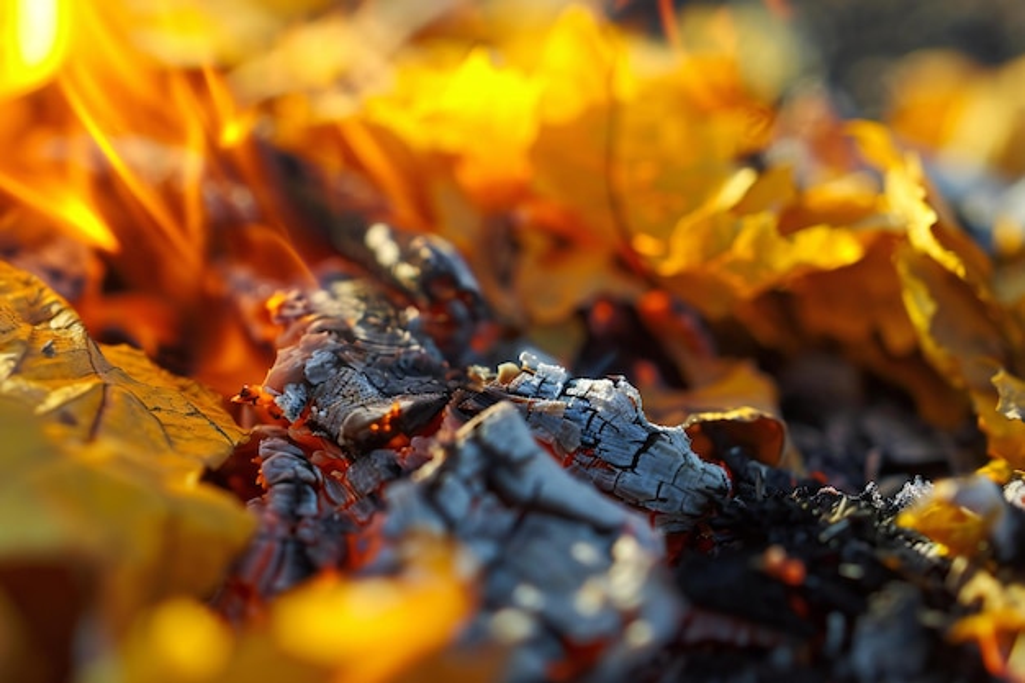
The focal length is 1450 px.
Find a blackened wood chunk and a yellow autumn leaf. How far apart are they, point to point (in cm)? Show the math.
Blackened wood chunk: pixel (613, 443), depth: about 31.8 cm
Yellow autumn leaf: pixel (957, 515), depth: about 29.7 cm
Difference across the image: about 7.0 cm
Depth difference = 31.8 - 29.7 = 2.1 cm
Distance = sqrt(difference across the image^2 + depth difference^2) = sqrt(7.0^2 + 2.1^2) = 7.3 cm
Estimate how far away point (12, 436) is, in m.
0.28
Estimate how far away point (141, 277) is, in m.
0.41
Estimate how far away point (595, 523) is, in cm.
27.8
